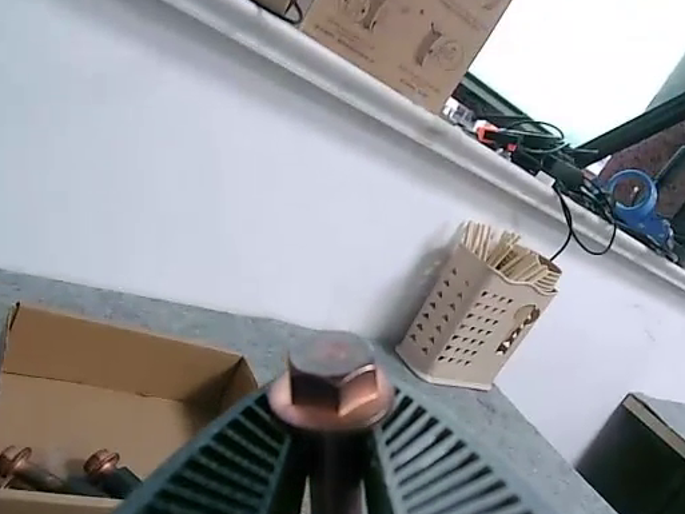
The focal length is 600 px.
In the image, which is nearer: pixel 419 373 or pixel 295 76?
pixel 295 76

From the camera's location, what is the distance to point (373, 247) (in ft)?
2.08

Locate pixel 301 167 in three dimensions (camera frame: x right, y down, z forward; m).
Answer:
(-0.037, -0.080, 0.546)

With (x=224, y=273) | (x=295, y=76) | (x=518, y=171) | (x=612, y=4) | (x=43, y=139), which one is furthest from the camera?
(x=612, y=4)

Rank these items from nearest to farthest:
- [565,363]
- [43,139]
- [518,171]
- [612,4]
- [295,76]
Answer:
[43,139] < [295,76] < [518,171] < [565,363] < [612,4]

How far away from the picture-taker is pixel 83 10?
0.41 m

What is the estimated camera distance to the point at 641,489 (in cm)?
107.0

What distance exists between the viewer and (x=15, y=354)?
36.9 cm

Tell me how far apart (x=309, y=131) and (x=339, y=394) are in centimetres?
44.8

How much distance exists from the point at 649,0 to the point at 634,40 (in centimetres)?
7.0

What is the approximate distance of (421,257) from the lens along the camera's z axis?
0.67 metres

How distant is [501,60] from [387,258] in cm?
56.3

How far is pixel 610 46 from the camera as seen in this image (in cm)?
110.9

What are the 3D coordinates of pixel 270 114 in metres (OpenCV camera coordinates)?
(-0.059, -0.118, 0.507)

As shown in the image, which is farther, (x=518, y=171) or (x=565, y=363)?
(x=565, y=363)

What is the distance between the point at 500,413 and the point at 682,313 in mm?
503

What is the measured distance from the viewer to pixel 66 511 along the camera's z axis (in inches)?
10.34

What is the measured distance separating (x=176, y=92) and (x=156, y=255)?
142mm

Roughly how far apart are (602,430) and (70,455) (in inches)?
39.53

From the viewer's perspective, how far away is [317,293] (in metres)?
0.63

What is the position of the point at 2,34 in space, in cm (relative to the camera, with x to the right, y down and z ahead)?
(-21.6, -14.2, 39.9)

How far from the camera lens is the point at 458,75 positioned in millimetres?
606

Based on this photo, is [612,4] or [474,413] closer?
[474,413]
